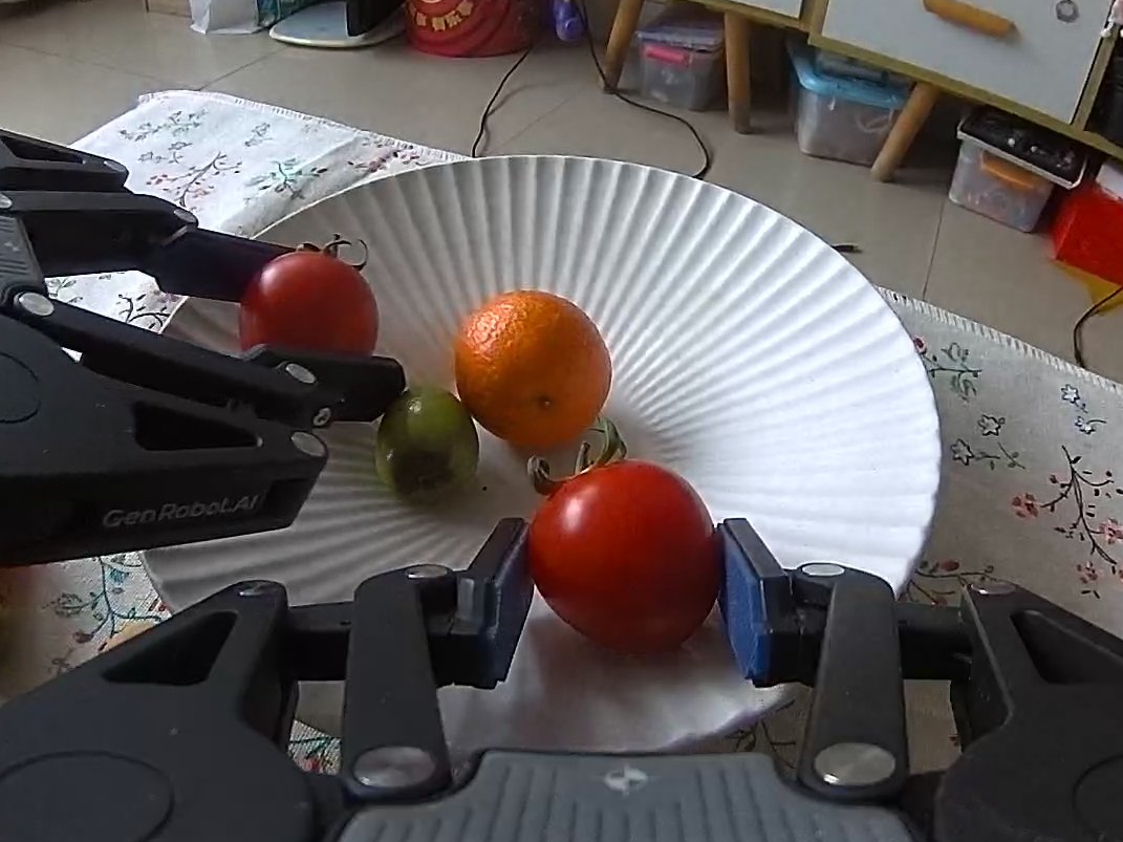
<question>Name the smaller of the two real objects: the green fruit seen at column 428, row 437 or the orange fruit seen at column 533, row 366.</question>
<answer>The green fruit</answer>
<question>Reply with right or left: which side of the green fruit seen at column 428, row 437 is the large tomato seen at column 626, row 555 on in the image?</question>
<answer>Right</answer>
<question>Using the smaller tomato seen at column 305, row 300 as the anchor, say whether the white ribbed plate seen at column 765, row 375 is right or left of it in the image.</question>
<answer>Right</answer>
